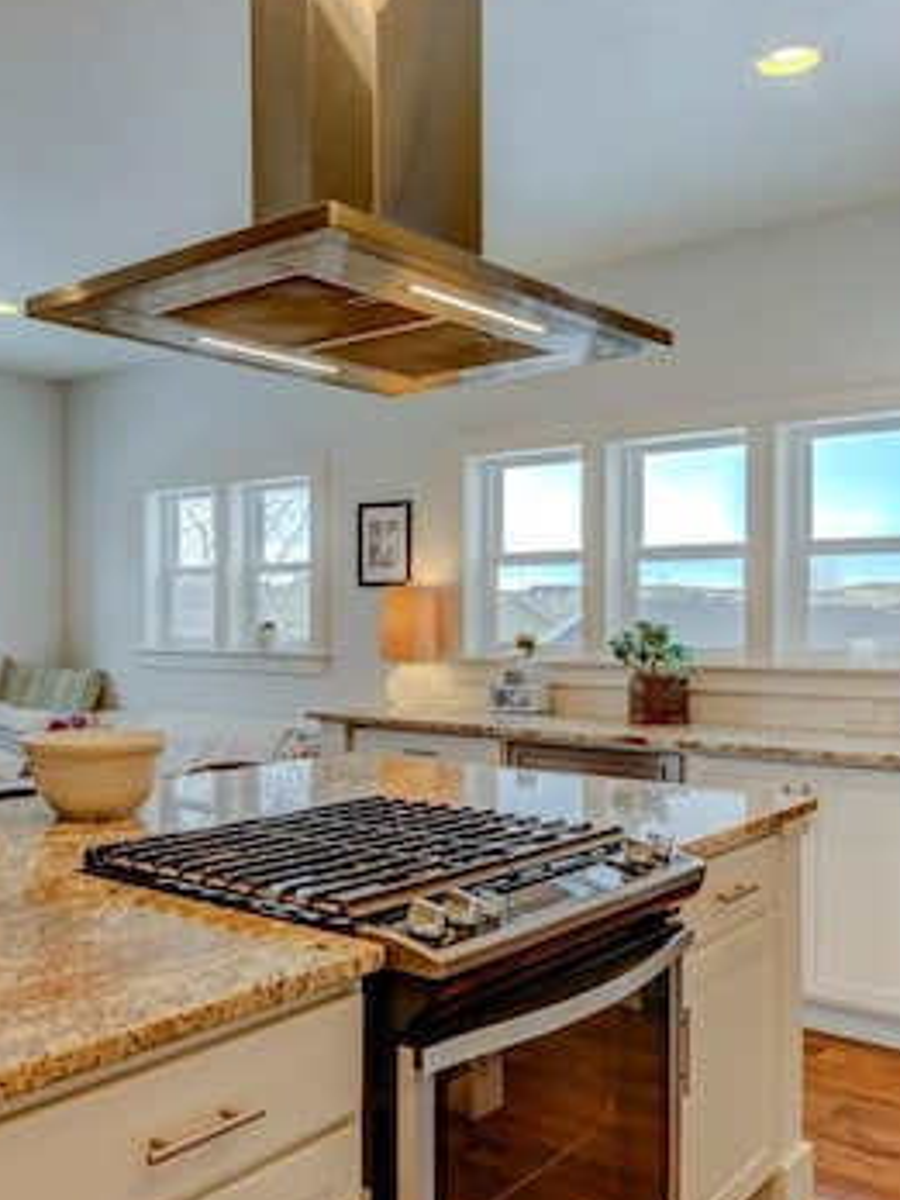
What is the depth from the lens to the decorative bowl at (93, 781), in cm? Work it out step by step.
Opposite edges: (25, 753), (163, 753)
Actual span parallel to the image plane ≈ 25.1 cm
Span in the image = 163 - 25 = 138 px
Focal length ≈ 1210 px
Distance = focal length * actual span / span in the image = 1210 * 25.1 / 138 = 220.1 cm
